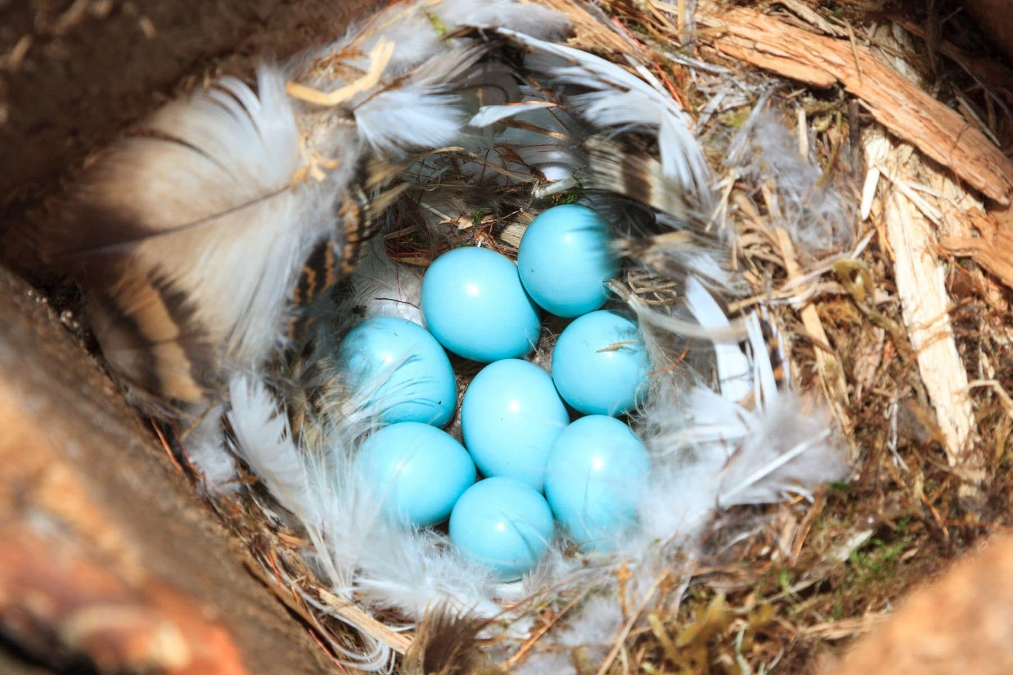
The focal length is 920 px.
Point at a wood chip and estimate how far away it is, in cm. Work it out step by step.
Location: (923, 295)
Endpoints: (877, 127), (962, 458)
Apparent size = sqrt((962 - 877)^2 + (458 - 127)^2) = 342 px
True size ≈ 4.6 cm
Depth = focal length * true size / apparent size = 920 * 4.6 / 342 = 12.4 cm
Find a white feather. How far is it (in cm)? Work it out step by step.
Location: (623, 106)
Endpoints: (503, 27), (708, 169)
Apparent size = sqrt((708 - 503)^2 + (169 - 27)^2) = 249 px
True size ≈ 3.3 cm
Depth = focal length * true size / apparent size = 920 * 3.3 / 249 = 12.2 cm
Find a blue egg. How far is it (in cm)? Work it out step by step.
Location: (511, 420)
Endpoints: (510, 358), (515, 478)
Apparent size = sqrt((515 - 510)^2 + (478 - 358)^2) = 120 px
True size ≈ 1.9 cm
Depth = focal length * true size / apparent size = 920 * 1.9 / 120 = 14.6 cm
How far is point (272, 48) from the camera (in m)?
0.12
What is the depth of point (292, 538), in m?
0.13
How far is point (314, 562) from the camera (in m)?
0.13
